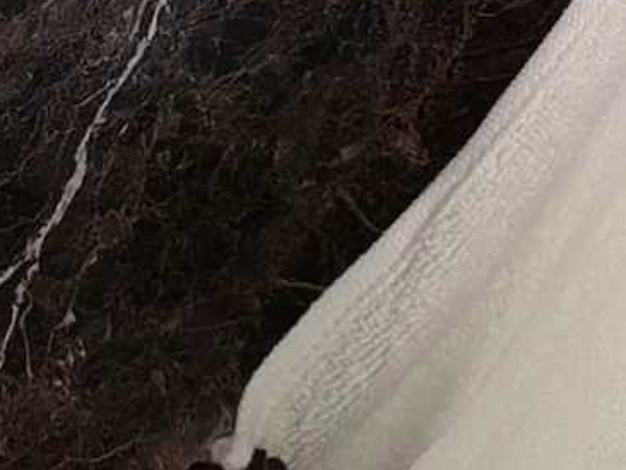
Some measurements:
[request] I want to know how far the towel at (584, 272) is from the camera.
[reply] It's 17.4 cm away.
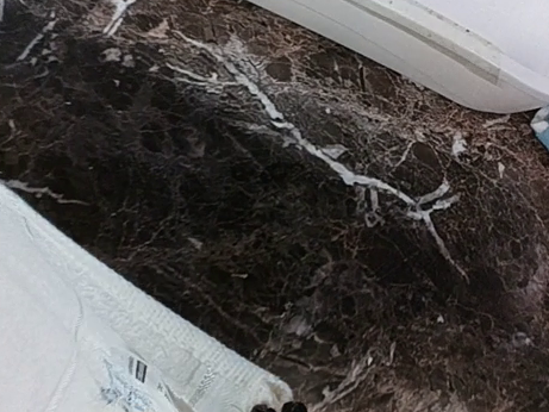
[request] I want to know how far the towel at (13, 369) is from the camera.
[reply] It's 14.2 cm away.
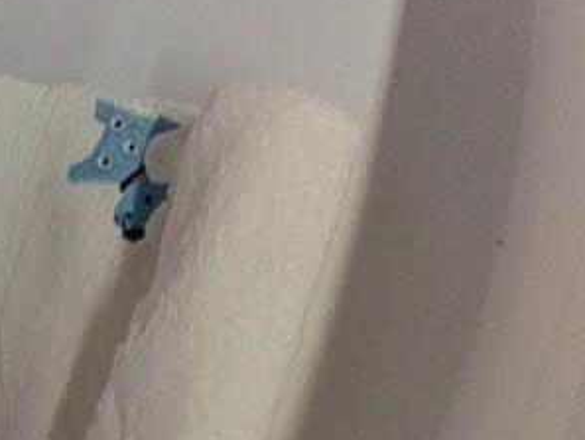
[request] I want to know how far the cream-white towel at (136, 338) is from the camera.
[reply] It's 17.7 cm away.
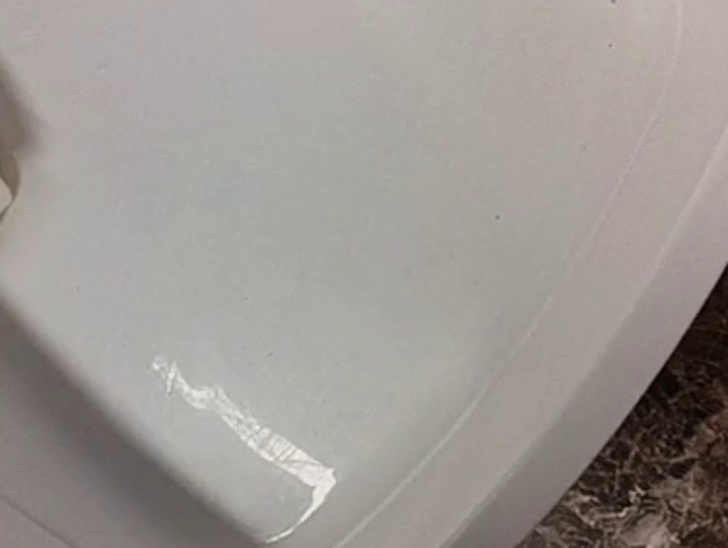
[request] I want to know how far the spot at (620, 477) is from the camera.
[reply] It's 15.3 cm away.
